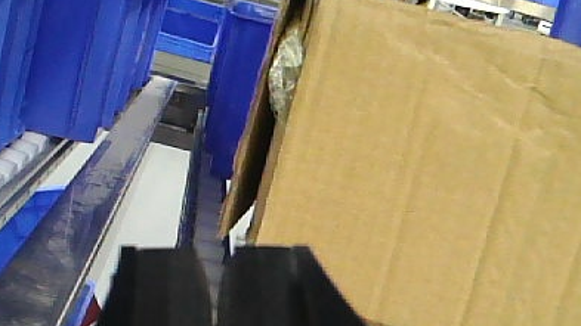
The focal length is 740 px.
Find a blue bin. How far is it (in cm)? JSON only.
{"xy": [249, 21], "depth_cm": 65.2}
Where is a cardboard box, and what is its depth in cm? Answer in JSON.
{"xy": [482, 180], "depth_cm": 34.8}
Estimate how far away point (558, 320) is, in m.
0.349
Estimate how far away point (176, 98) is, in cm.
108.7
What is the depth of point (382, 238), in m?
0.356
